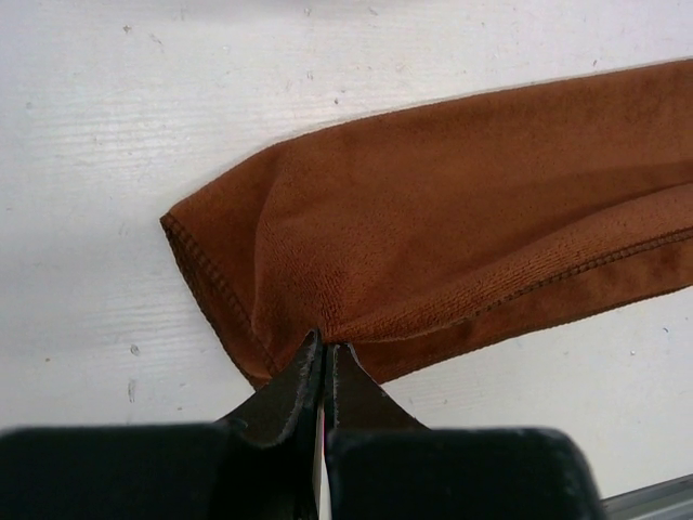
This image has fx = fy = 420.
Could you figure out which of the surface at x=255, y=92 and the surface at x=519, y=356 is farther away?
1. the surface at x=255, y=92 2. the surface at x=519, y=356
Answer: 2
Quick check: how far is the surface at x=238, y=20 from the surface at x=535, y=462?
1. 0.226 m 2. 1.039 m 3. 0.485 m
Answer: 1
How much distance lies between the surface at x=120, y=23 and the surface at x=166, y=200, point to point?
1. 0.038 m 2. 0.018 m 3. 0.173 m 4. 0.082 m
Answer: 4
Looking at this photo, what's the depth of the surface at x=120, y=23?
1. 0.053 m 2. 0.190 m 3. 0.100 m
Answer: 2
In terms of distance to the camera, which is greater: the surface at x=238, y=20 or the surface at x=535, y=462?
1. the surface at x=535, y=462 2. the surface at x=238, y=20
Answer: 2
Not the pixel distance, the real one: how far is the surface at x=519, y=356 from the surface at x=255, y=92?
1. 0.127 m 2. 0.072 m 3. 0.398 m 4. 0.225 m
Answer: 4
the depth at the surface at x=108, y=399?
1. 0.216 m 2. 0.327 m
Answer: 1
the depth at the surface at x=166, y=200?
1. 0.207 m 2. 0.126 m
Answer: 1
